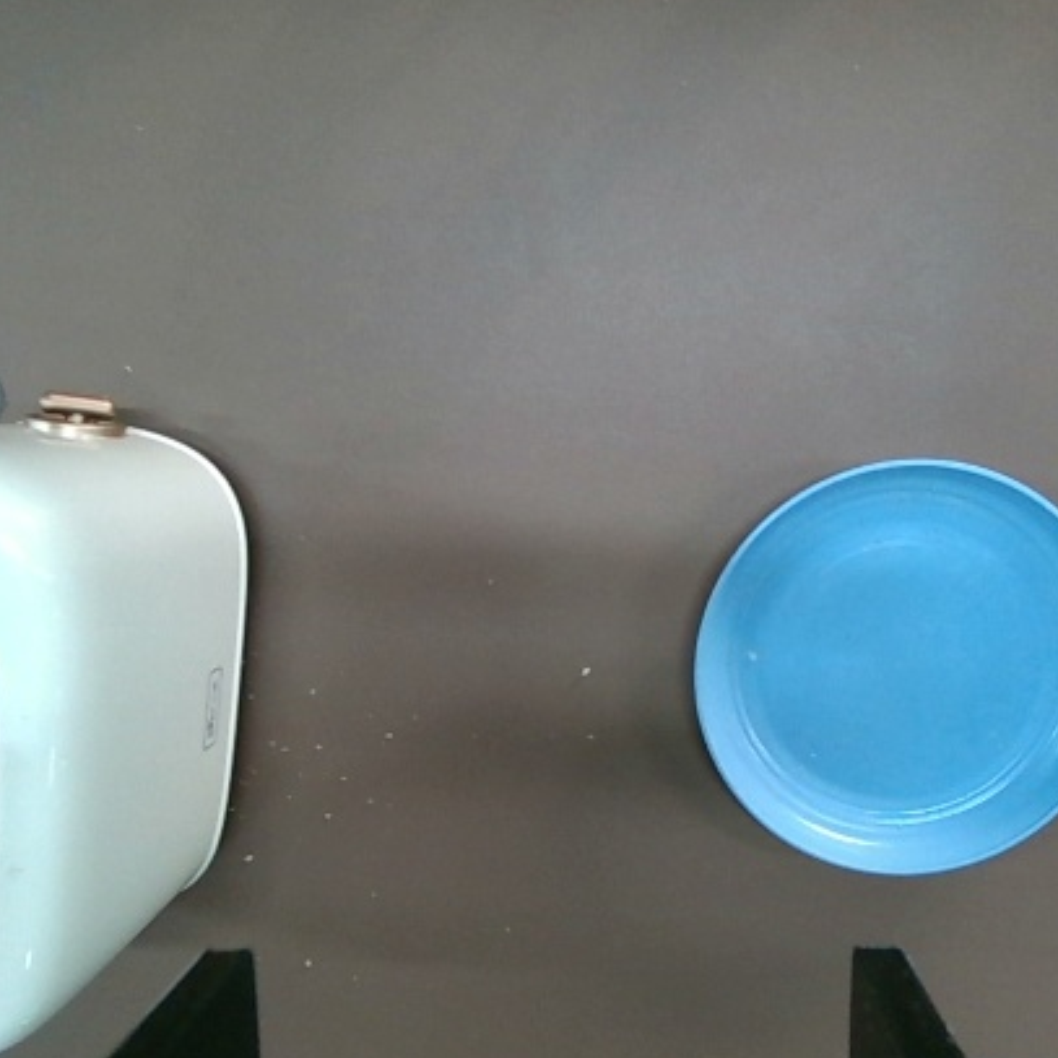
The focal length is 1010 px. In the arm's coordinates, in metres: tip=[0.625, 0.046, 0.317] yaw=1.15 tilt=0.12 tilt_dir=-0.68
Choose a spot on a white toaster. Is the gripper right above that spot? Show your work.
White toaster: at (68, 705)
Where the gripper would land: (621, 577)
Gap right in the picture ≈ -0.183 m
Gap up in the picture ≈ -0.011 m
Picture right, in the arm's axes = (cos(yaw), sin(yaw)) = (cos(1.15), sin(1.15)) = (0.408, 0.913)
Picture up, in the arm's axes = (-sin(yaw), cos(yaw)) = (-0.913, 0.408)
Move = gap right × picture right + gap up × picture up = -0.183 × (0.408, 0.913) + (-0.011) × (-0.913, 0.408) = (-0.065, -0.172) m
New position = tip + move = (0.625, 0.046) + (-0.065, -0.172) = (0.560, -0.126) m
Distance to move = √((-0.065)² + (-0.172)²) = 0.184 m
Lined up (within 0.02 m)? 0.184 ≥ 0.02, so no
